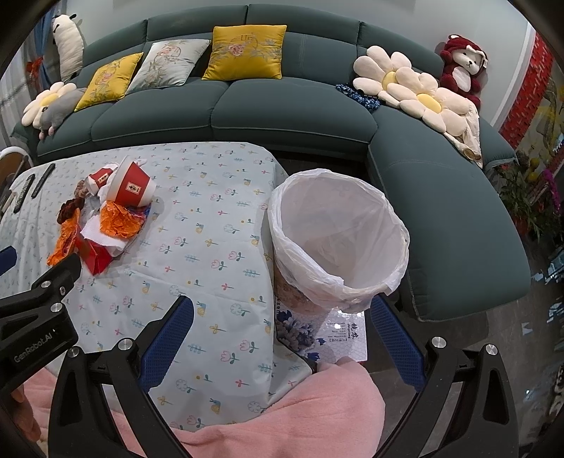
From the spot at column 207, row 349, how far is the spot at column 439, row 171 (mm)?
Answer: 847
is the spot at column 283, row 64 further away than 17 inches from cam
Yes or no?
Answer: Yes
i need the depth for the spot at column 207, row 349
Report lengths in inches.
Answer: 9.6
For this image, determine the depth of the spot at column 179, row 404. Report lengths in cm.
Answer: 19.4
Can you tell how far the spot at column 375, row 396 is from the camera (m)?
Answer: 0.205
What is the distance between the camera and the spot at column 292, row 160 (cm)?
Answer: 114.4
